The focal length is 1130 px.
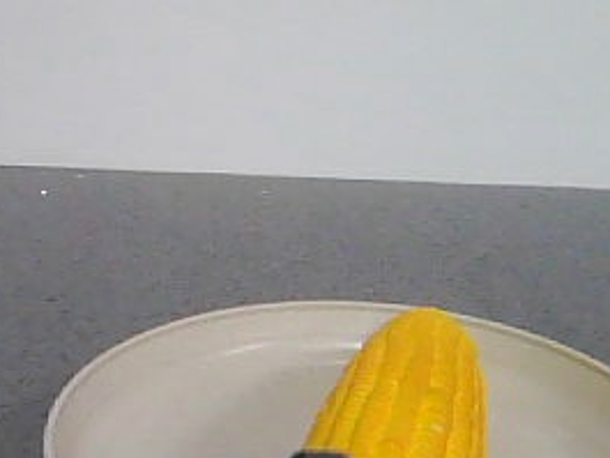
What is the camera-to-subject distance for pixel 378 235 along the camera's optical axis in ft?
1.994

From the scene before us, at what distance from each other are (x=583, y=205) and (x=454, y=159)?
0.269ft

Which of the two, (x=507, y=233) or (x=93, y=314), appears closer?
(x=93, y=314)

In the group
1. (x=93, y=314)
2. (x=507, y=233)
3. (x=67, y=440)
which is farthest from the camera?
(x=507, y=233)

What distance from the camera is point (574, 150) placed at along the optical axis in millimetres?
700

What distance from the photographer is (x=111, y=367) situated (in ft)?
1.320

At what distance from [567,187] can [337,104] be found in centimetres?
15.3

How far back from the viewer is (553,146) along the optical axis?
27.49 inches

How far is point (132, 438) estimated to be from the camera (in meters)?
0.380

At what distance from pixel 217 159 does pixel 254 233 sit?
0.374ft

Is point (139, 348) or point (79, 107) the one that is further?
point (79, 107)

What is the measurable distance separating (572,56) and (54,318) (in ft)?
1.164

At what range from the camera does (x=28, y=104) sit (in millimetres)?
686

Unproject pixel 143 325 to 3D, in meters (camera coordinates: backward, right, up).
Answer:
(-0.485, -0.069, -0.042)

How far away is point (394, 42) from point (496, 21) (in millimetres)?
60

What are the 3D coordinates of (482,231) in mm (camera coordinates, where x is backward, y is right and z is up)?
(-620, 96, -1)

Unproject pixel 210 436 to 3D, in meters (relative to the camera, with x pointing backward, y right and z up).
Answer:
(-0.386, -0.032, -0.071)

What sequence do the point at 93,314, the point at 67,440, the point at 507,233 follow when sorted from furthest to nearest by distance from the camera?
1. the point at 507,233
2. the point at 93,314
3. the point at 67,440

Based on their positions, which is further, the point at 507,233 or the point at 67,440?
the point at 507,233

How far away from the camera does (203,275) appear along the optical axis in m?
0.543

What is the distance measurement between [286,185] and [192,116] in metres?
0.072

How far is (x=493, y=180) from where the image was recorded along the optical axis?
70.6cm

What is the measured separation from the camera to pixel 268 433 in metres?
0.388
